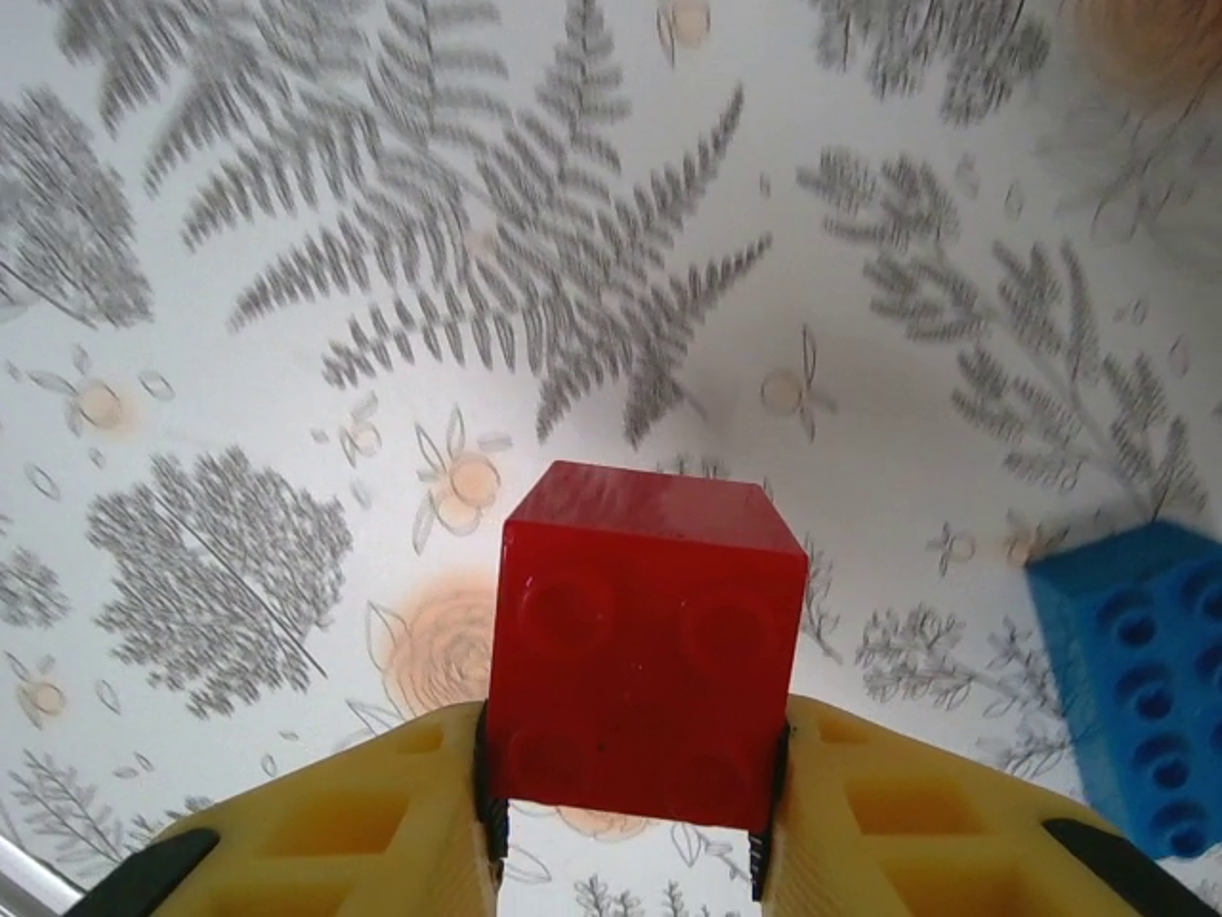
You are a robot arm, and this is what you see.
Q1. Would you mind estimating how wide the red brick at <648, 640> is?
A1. It measures about 3.2 cm.

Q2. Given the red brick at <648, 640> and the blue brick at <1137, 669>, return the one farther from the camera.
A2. The farther one is the blue brick.

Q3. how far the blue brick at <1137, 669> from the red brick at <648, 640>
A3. Approximately 12.0 cm.

